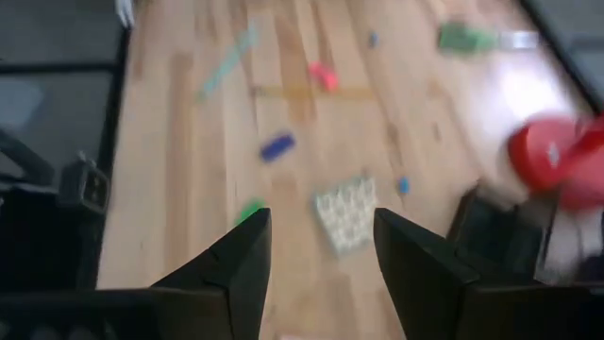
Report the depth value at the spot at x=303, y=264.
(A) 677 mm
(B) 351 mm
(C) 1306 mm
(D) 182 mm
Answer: (B) 351 mm
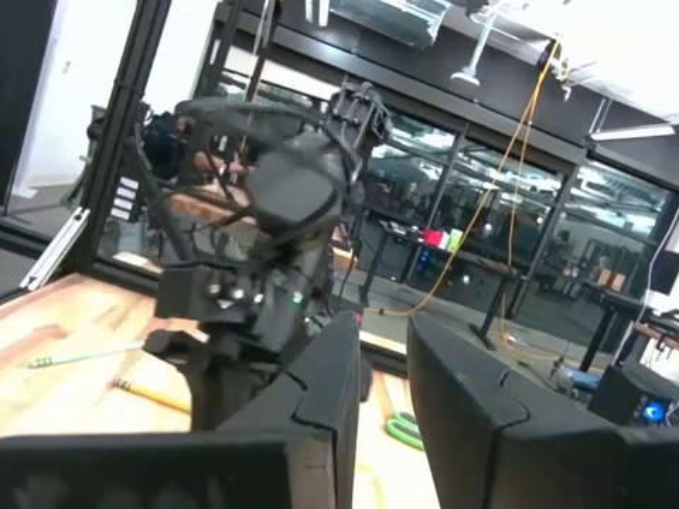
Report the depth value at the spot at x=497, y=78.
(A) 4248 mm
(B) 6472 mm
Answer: (A) 4248 mm
